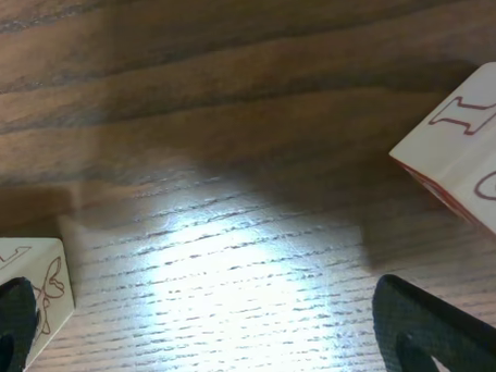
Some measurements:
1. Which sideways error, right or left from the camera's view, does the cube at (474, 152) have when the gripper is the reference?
Right.
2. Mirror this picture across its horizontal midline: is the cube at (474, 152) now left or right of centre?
Right.
